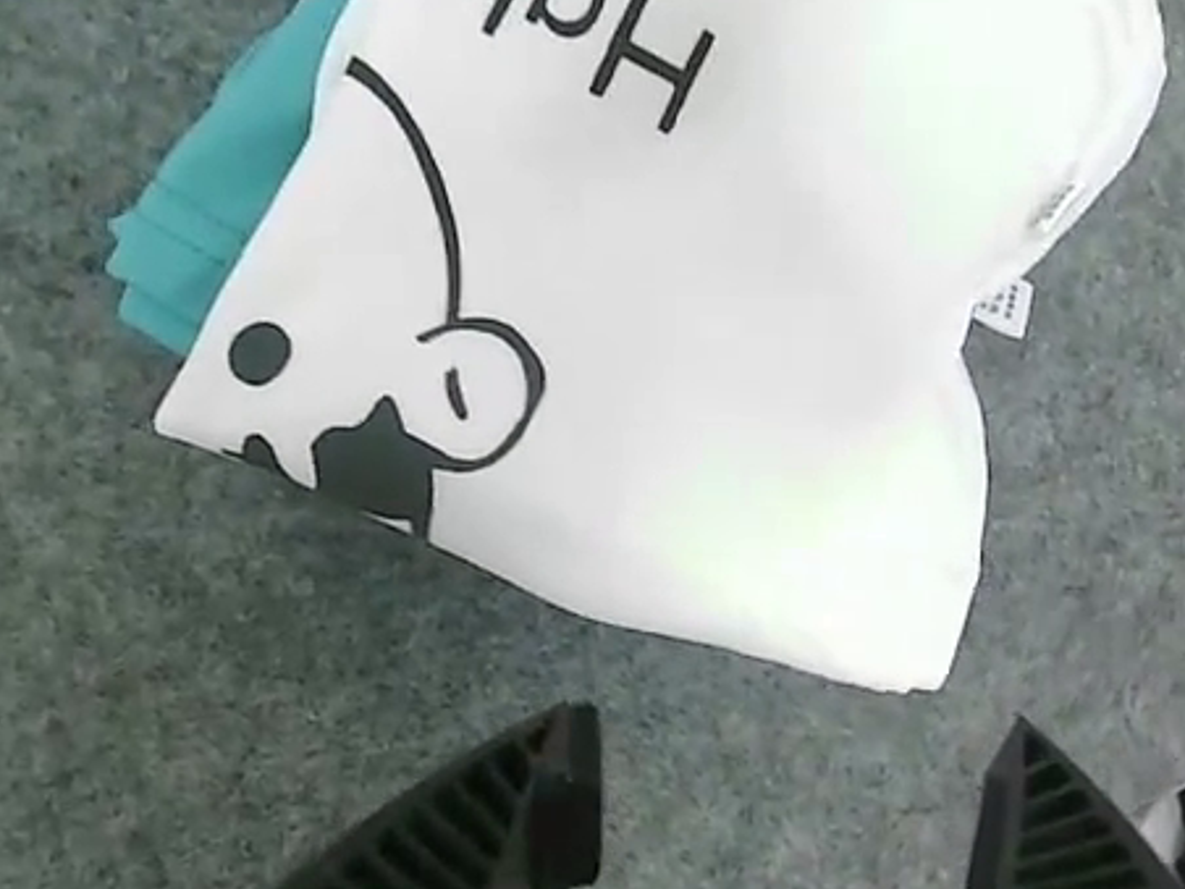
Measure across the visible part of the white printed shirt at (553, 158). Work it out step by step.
Real size ~ 17.6 cm
Edge pixels: (249, 47), (1017, 329)
Size in the image = sqrt((1017 - 249)**2 + (329 - 47)**2) = 818 px
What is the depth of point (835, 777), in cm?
29.9
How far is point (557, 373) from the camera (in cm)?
20.6
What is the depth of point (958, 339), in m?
0.228
